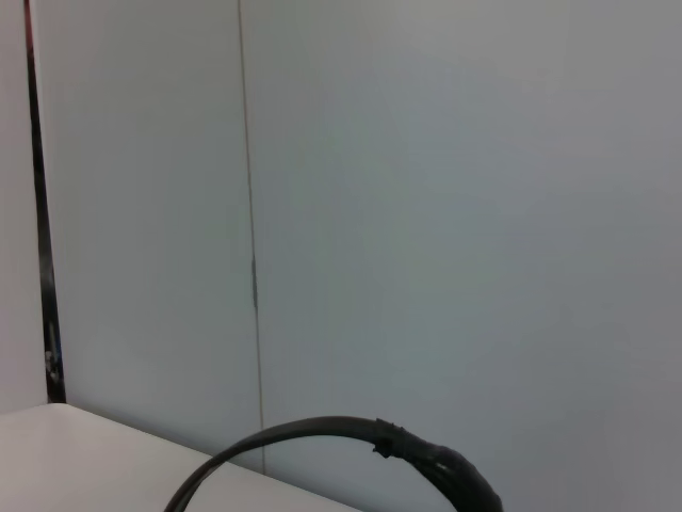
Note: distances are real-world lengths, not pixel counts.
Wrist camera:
* **straight-line distance point <199, 429> to point <285, 198>:** 28.5 centimeters
* **greater camera distance (point <38, 477>, point <491, 139>):** point <38, 477>
* **point <515, 227> observed depth:** 44.9 centimeters
